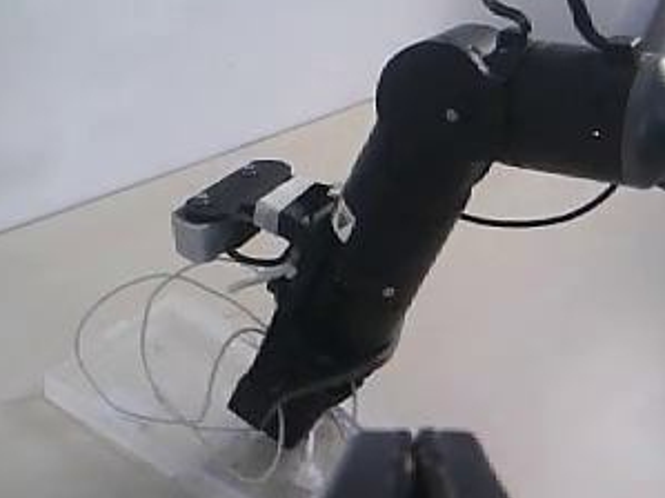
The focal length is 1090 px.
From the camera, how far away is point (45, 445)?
587 millimetres

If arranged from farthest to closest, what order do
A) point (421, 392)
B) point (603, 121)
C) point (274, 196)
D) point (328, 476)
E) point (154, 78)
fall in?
point (154, 78) > point (421, 392) > point (328, 476) > point (274, 196) > point (603, 121)

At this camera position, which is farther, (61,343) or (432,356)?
(432,356)

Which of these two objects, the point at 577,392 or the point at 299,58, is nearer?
the point at 577,392

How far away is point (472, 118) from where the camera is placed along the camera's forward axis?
45.1 cm

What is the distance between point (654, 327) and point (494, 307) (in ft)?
0.409

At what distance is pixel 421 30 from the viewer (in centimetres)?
98.5

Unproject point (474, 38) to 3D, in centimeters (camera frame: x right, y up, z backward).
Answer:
(6.0, 8.9, -45.4)

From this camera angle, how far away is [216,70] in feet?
2.605

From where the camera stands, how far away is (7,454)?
0.578 m

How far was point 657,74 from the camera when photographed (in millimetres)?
427

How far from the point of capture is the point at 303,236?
1.694ft

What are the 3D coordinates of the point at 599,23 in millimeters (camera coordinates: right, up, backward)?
(323, 274, -1300)

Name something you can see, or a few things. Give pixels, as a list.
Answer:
- clear case [118,403]
- white earphone cable [154,316]

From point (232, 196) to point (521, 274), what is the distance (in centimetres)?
33.1

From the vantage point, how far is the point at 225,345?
674 mm

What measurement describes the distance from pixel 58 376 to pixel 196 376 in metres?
0.076
